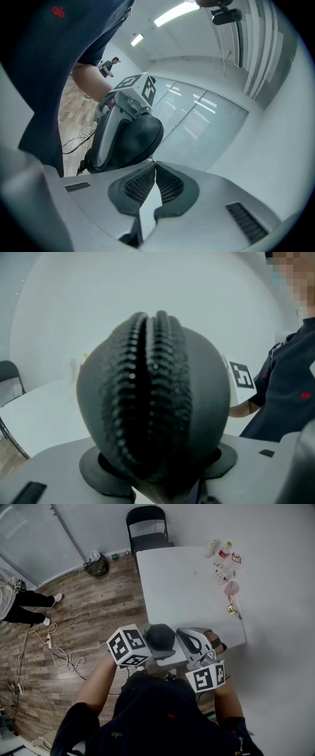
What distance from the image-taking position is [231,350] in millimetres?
642

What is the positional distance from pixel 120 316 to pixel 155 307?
24.3 cm

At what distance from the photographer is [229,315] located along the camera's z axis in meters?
0.568

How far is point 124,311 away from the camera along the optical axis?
54.1 centimetres

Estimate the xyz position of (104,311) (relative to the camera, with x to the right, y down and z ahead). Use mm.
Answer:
(-380, -479, 527)

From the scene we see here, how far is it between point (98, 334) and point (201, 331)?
2.429 feet

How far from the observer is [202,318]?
0.576 meters

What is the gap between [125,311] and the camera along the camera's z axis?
1.771 feet

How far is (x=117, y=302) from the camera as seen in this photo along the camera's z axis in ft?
1.704

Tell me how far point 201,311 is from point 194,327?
5.78 inches

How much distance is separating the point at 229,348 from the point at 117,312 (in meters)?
0.918

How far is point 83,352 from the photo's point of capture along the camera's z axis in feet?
1.895

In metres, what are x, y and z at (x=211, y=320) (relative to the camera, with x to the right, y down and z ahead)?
(0.409, -0.447, 0.581)

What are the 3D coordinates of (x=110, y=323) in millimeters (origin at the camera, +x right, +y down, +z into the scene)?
(-329, -382, 554)

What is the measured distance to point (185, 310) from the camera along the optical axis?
0.559 metres

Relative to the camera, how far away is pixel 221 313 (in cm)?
56.6

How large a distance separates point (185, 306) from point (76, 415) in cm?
96.2

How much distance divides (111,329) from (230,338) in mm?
941
